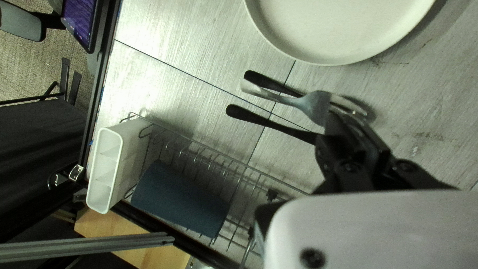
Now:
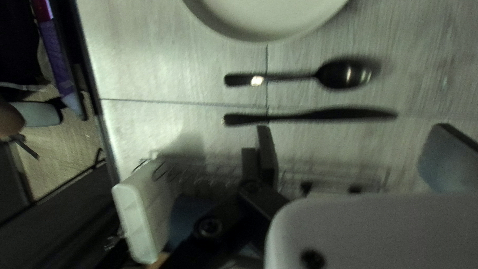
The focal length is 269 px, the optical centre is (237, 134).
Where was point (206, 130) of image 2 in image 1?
[206, 111]
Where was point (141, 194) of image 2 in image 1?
[123, 145]
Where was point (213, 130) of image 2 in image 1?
[213, 113]
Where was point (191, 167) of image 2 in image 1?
[177, 138]
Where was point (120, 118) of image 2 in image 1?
[127, 66]
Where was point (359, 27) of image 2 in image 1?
[373, 80]
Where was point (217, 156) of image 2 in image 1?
[206, 137]
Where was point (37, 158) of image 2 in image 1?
out of view
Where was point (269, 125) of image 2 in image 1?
[265, 128]
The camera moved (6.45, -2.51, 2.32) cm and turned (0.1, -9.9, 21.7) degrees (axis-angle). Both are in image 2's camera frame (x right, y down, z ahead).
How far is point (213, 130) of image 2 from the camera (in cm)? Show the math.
In image 1: (213, 113)
Lens distortion: small
Corrected for the turn = (213, 113) rotated by (-0.1, 9.9, -21.7) degrees = (253, 115)
Disparity in x = 253 - 213 = 40 px
Pixels from centre = 253 - 237 = 16 px
Depth = (focal length · move right - pixels from centre · move ahead) / disparity = (269 · 6.45 - 16 · 2.32) / 40 = (1735.05 - 37.12) / 40 = 1697.93 / 40 = 42.4 cm
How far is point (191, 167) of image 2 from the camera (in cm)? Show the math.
In image 1: (177, 138)
Lens distortion: small
Corrected for the turn = (177, 138) rotated by (-0.1, 9.9, -21.7) degrees = (229, 151)
Disparity in x = 229 - 191 = 38 px
Pixels from centre = 229 - 237 = -8 px
Depth = (focal length · move right - pixels from centre · move ahead) / disparity = (269 · 6.45 - (-8) · 2.32) / 38 = (1735.05 - (-18.56)) / 38 = 1753.61 / 38 = 46.1 cm
